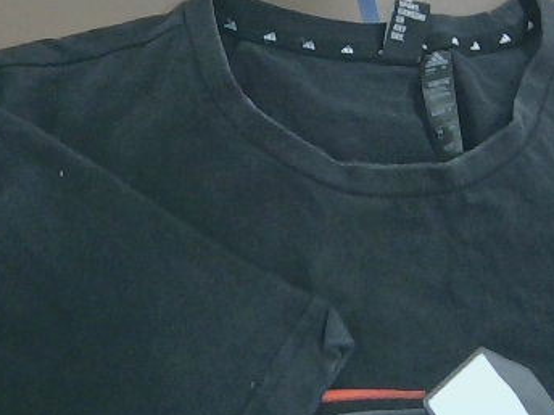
Prompt: Compute the depth of the spot at pixel 524,222 in camera coordinates. Give it in centimetres. Leave out the unit.
Response: 35.6

Prompt: Out of the spot at pixel 232,34 and the spot at pixel 49,343, which is closer in?
Response: spot at pixel 49,343

Prompt: Estimate how far the spot at pixel 49,343 lies from the spot at pixel 524,222 in the physical scene. Give it in centimetres. Leave out the unit.
Response: 21.9

Prompt: What's the camera depth reading for the spot at pixel 458,227? Give it in centimetres. Leave out the unit.
Response: 34.9

